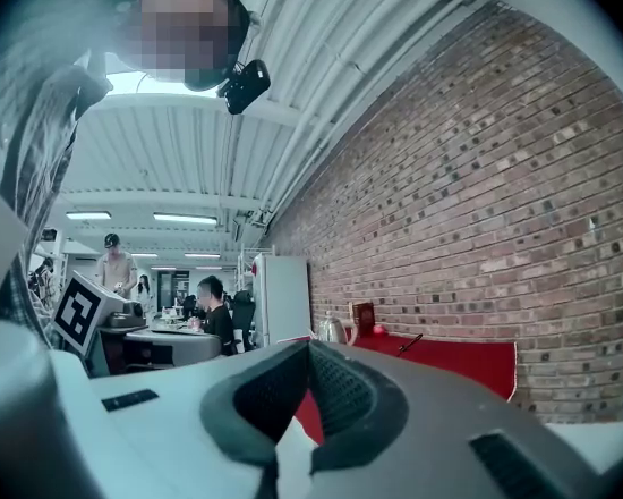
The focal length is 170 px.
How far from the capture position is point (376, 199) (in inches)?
46.17

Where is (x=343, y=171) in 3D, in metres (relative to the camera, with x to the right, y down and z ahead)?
(0.301, -0.725, 1.518)

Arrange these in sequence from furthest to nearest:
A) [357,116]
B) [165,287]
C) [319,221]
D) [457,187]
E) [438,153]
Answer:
[165,287] → [319,221] → [357,116] → [438,153] → [457,187]

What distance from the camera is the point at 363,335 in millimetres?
1035

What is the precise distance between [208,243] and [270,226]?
5.555 ft

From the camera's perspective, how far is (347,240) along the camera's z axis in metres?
1.444

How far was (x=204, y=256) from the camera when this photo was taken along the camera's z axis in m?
3.785

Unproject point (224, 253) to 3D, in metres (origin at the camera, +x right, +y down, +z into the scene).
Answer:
(-2.171, 0.085, 4.015)

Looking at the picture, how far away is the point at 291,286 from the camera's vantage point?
70.33 inches

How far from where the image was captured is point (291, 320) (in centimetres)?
168.3

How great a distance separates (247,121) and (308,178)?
997mm

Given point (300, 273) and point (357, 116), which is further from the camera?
point (300, 273)

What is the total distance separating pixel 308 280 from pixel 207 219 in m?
2.170

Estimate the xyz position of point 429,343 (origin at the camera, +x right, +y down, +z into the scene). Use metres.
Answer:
(0.617, 0.477, 0.713)

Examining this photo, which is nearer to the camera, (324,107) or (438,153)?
(438,153)

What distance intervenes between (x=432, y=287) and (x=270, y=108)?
6.306 ft

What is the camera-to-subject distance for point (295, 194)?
2.520 metres

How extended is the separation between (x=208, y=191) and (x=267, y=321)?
242.4cm

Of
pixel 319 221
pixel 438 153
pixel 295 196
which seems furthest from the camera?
pixel 295 196

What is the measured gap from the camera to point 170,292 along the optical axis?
3415mm

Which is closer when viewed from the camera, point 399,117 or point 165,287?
point 399,117

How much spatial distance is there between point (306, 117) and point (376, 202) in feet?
3.114

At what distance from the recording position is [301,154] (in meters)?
1.702
